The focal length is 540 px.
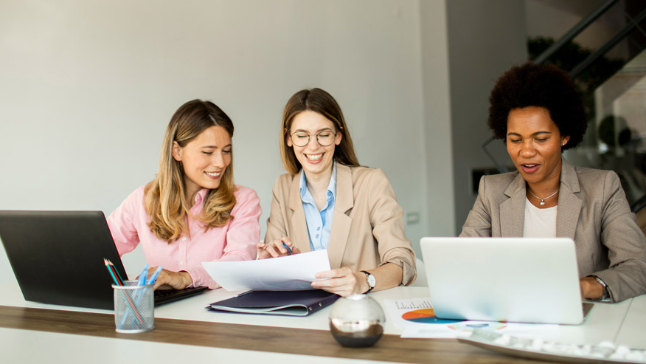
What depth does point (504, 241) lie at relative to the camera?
1116mm

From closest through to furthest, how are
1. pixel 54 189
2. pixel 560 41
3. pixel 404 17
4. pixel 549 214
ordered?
pixel 549 214
pixel 54 189
pixel 560 41
pixel 404 17

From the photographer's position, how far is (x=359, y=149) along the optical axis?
472 centimetres

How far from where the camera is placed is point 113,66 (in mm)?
2898

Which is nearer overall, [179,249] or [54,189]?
[179,249]

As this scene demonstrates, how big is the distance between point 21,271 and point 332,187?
114 centimetres

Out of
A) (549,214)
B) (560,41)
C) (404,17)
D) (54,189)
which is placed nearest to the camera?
(549,214)

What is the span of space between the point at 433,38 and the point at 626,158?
214cm

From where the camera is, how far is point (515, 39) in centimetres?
560

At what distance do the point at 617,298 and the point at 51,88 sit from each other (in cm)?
255

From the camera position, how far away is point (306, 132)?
7.00 ft

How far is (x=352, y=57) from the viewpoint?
4643 millimetres

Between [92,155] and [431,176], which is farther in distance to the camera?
[431,176]

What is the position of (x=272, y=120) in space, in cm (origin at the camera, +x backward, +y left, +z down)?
(-383, 36, -43)

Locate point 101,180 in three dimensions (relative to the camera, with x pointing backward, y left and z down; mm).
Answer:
(-2837, 1165, -8)

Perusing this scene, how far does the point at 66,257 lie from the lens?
1462 millimetres

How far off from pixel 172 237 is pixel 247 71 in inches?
71.7

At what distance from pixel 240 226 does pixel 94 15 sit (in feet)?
4.97

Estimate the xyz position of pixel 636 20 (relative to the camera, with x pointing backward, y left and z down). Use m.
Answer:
(-3.38, -1.96, -1.01)

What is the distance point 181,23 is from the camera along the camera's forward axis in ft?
10.6

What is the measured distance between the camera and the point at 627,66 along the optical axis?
351 cm

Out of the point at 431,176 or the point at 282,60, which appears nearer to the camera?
the point at 282,60

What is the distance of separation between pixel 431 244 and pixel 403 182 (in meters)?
4.01
